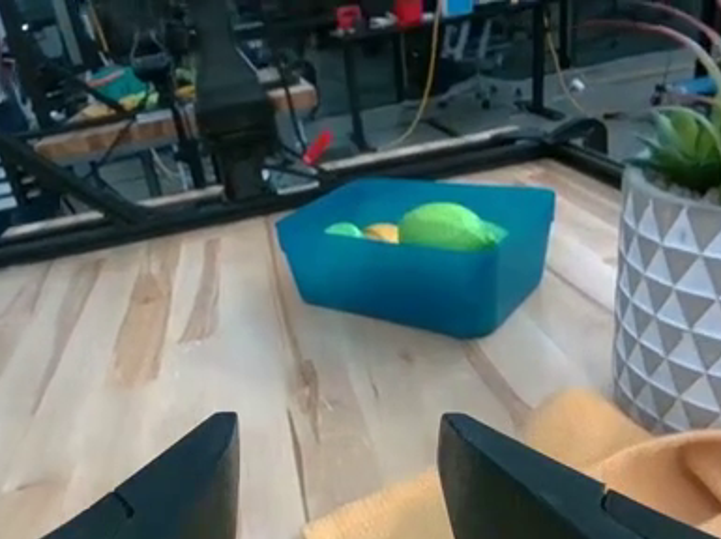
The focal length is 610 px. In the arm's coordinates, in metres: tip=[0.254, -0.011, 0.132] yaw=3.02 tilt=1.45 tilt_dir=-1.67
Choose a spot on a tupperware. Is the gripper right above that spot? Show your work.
Tupperware: at (422, 262)
Spot straight below the gripper: below the image
Offset right in the image: about 0.058 m
Offset up in the image: about 0.291 m
Image right, in the arm's axes = (cos(yaw), sin(yaw)) = (cos(3.02), sin(3.02)) = (-0.993, 0.121)
Image up, in the arm's axes = (-sin(yaw), cos(yaw)) = (-0.121, -0.993)
Move = offset right * image right + offset up * image up = 0.058 * (-0.993, 0.121) + 0.291 * (-0.121, -0.993) = (-0.093, -0.282) m
Target = tip + move = (0.254, -0.011) + (-0.093, -0.282) = (0.161, -0.293) m
Length of the move = sqrt((-0.093)^2 + (-0.282)^2) = 0.297 m
Lined up (within 0.02 m)? 0.297 >= 0.02, so no
